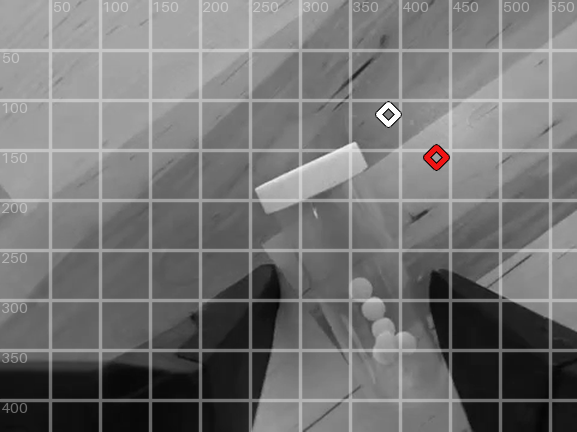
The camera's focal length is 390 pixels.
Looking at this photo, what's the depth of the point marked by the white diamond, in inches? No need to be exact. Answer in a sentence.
It's about 4 inches away.
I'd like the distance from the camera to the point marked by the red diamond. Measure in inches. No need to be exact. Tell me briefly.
About 4 inches from the camera.
